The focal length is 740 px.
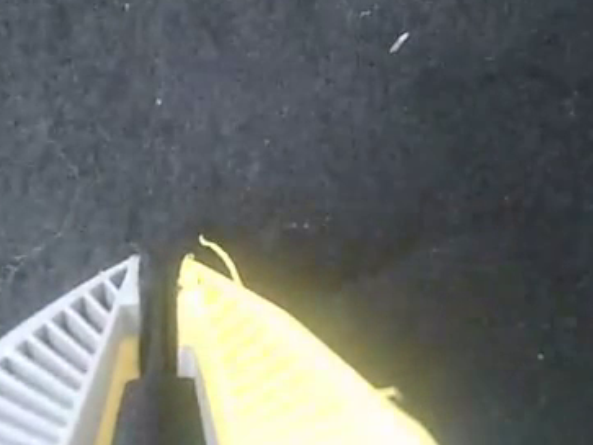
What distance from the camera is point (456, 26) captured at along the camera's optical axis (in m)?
0.131

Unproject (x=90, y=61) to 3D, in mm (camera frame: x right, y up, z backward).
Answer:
(-37, 29, -130)

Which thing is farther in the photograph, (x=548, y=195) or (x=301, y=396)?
(x=548, y=195)

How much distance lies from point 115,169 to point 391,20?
0.183 feet

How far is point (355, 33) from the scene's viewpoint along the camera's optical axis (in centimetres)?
13.1

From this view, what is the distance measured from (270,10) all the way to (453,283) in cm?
5.8

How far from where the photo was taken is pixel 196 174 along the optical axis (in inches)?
5.20

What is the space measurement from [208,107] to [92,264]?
0.116ft

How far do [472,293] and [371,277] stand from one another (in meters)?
0.017

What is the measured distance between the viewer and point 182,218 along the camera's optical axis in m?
0.133

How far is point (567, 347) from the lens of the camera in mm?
136

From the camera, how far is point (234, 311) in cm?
11.5

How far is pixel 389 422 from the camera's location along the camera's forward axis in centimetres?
9.2

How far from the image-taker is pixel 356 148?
0.132 metres

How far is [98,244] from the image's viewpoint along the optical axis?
13.3 cm

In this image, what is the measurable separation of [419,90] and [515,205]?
2.6 centimetres

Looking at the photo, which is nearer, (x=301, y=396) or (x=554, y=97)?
(x=301, y=396)

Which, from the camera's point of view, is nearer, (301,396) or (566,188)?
(301,396)

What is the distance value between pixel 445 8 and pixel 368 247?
0.044 meters

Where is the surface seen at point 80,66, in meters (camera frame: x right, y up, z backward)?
(-0.039, 0.028, -0.130)

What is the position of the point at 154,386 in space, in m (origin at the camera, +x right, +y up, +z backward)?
(-0.026, -0.030, -0.136)
